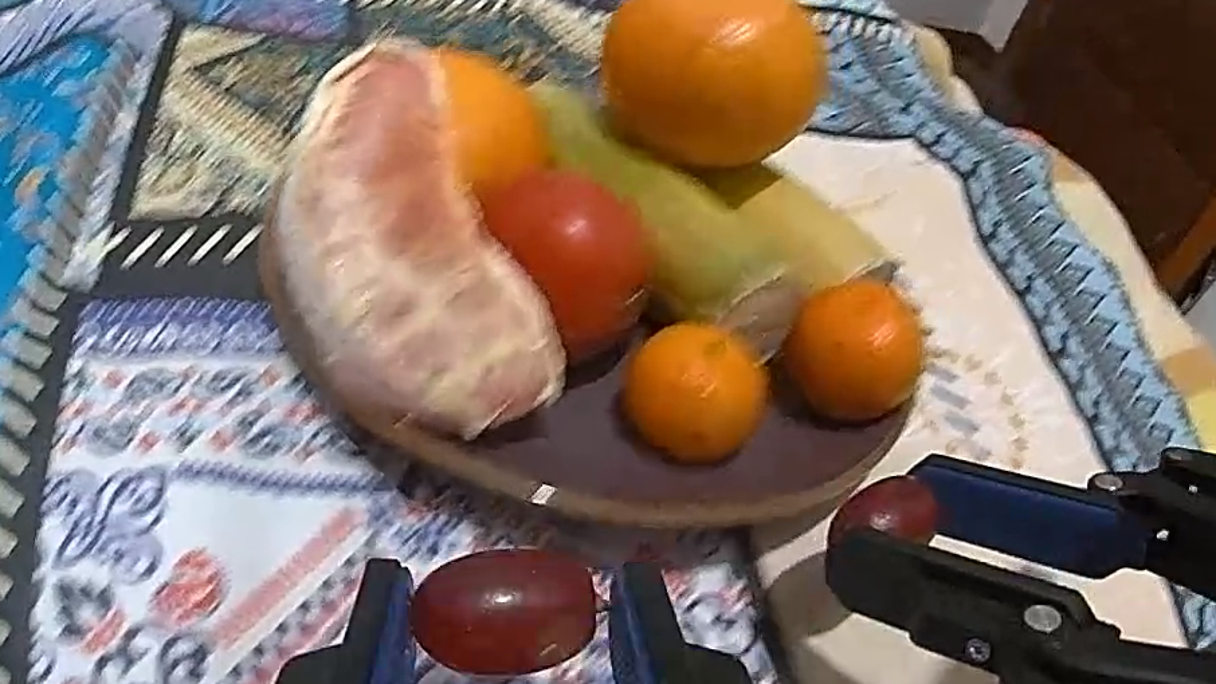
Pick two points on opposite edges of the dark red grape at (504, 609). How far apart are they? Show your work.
Physical size ≈ 1.9 cm
Edges: (498, 550), (511, 676)
Apparent size = √((511 - 498)² + (676 - 550)²) = 127 px
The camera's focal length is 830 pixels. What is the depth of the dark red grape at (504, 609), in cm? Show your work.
Distance = focal length · physical size / apparent size = 830 · 1.9 / 127 = 12.4 cm
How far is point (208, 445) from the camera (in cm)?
18.0
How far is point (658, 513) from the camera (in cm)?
16.9
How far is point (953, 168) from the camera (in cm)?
32.9
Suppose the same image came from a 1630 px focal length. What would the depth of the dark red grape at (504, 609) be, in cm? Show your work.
Distance = focal length · physical size / apparent size = 1630 · 1.9 / 127 = 24.4 cm
